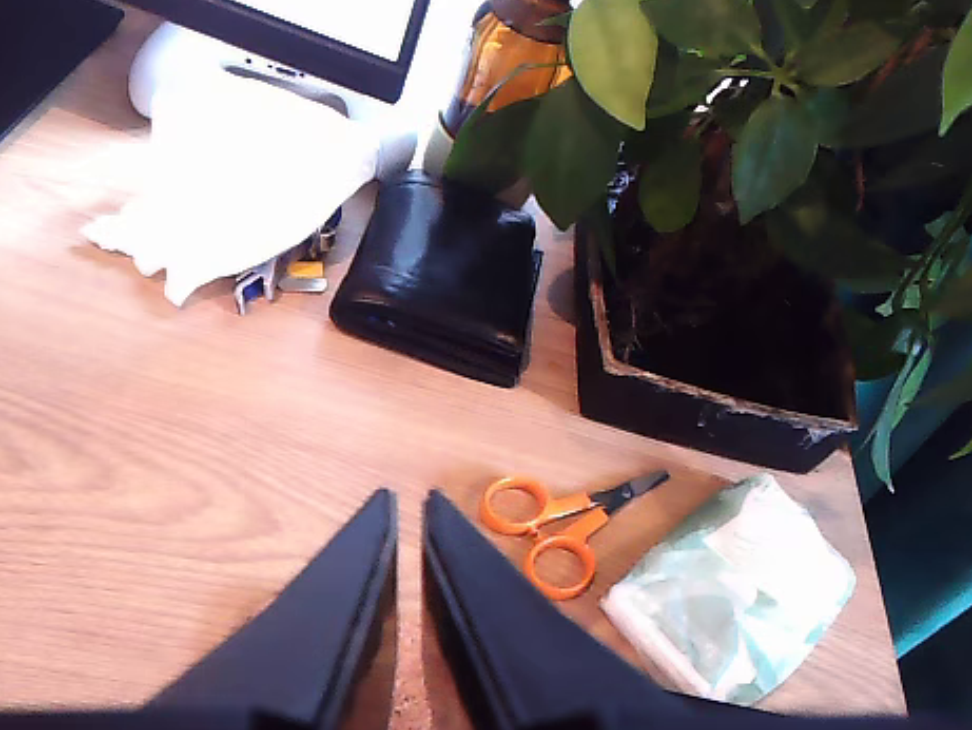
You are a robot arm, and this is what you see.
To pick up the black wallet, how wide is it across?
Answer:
Roughly 0.088 metres.
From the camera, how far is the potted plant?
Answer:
Roughly 0.324 metres.
